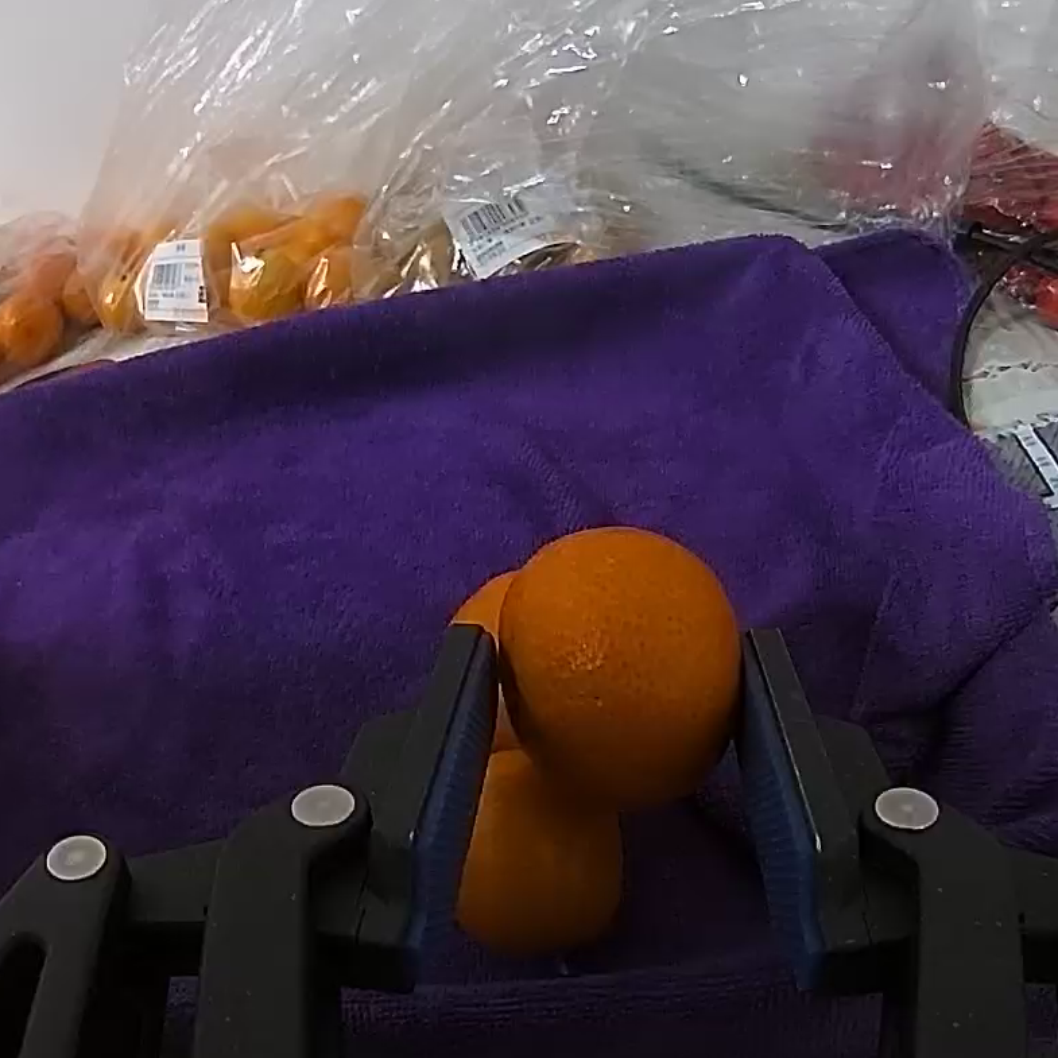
<question>Please work out how wide the orange at <615, 626> is. I need it in millimetres. Leave out the unit.</question>
<answer>31</answer>
<question>Could you estimate how far the orange at <615, 626> is from the camera in millimetres? Leave out the unit.</question>
<answer>102</answer>
<question>The towel at <219, 553> and the orange at <615, 626>: distance in millimetres? Leave out the unit.</question>
<answer>162</answer>
